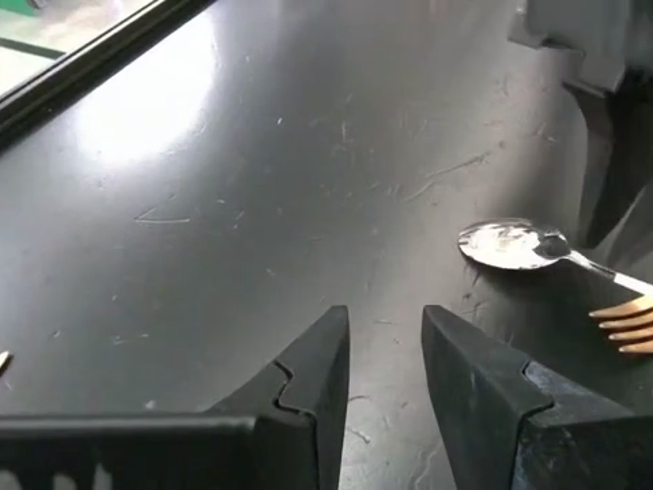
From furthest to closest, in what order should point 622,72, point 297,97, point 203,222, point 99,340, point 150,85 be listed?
point 150,85, point 297,97, point 203,222, point 99,340, point 622,72

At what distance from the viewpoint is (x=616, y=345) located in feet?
0.619

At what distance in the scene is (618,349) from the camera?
0.187 m

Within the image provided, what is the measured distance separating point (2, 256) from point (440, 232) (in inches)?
10.67

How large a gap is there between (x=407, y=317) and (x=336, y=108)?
18.3 cm

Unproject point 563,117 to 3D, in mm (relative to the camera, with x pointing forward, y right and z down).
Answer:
(285, 158, -85)

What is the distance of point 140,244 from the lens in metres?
0.272

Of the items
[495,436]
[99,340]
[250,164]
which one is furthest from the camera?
[250,164]

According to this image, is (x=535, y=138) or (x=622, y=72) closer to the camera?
(x=622, y=72)

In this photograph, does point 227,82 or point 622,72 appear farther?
point 227,82

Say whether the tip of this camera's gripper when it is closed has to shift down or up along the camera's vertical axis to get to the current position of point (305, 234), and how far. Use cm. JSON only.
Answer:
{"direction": "up", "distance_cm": 2.6}

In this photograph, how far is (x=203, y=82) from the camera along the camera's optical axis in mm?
381

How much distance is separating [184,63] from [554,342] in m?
0.378

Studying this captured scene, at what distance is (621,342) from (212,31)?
42.9cm

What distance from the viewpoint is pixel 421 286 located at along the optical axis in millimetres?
222

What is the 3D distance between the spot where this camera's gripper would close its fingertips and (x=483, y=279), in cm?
12.8

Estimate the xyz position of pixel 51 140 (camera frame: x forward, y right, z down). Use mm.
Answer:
(361, -220, -83)

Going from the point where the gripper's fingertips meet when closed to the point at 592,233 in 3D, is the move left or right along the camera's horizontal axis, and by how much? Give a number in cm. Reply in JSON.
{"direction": "right", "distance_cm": 10.6}

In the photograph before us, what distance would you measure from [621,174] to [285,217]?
0.570 feet

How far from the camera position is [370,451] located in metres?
0.178

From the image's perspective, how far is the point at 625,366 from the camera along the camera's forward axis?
182 millimetres

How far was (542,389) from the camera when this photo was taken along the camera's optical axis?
0.062m

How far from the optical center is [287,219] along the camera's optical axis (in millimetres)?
266

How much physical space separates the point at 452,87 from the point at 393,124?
5.9cm

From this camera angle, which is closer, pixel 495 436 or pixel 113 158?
pixel 495 436

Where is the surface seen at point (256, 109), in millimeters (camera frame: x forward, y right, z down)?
(344, -54, -104)

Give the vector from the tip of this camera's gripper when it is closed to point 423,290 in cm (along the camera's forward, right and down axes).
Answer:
(11.2, 3.4, 0.3)
